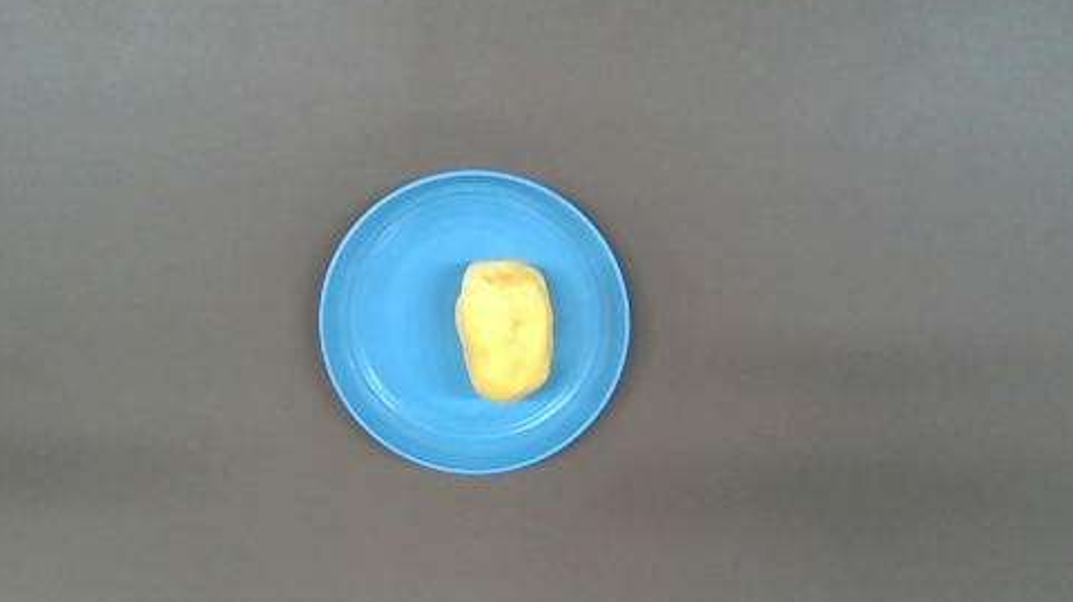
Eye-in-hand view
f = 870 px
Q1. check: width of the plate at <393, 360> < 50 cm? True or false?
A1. True.

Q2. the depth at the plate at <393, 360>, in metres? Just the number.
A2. 0.576

